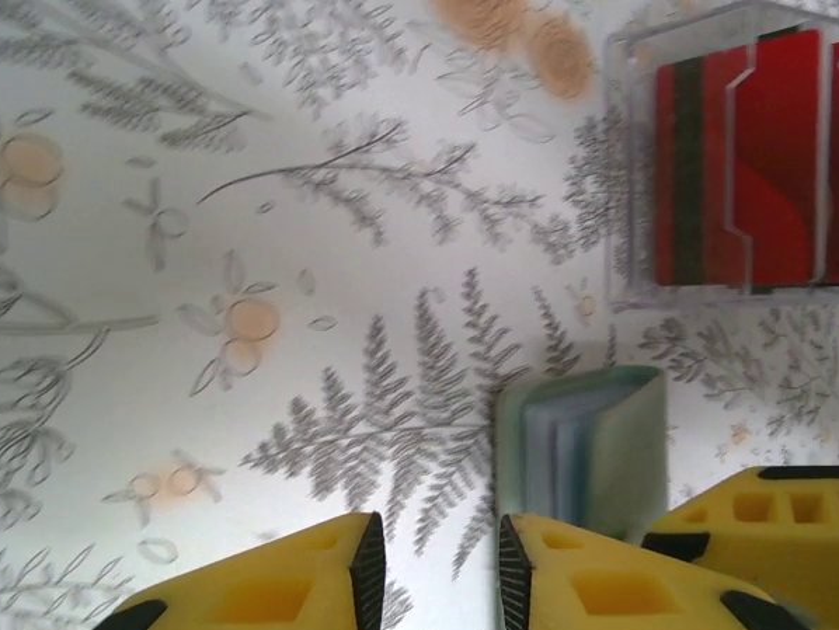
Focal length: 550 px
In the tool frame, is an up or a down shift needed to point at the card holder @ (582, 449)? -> down
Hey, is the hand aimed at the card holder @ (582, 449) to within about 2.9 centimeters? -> no
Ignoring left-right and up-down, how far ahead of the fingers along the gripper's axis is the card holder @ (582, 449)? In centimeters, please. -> 6.4 centimeters
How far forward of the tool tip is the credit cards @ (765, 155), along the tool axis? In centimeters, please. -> 13.4 centimeters
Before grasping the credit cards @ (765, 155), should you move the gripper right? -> yes
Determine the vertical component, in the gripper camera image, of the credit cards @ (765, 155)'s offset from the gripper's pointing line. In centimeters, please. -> up: 4.6 centimeters
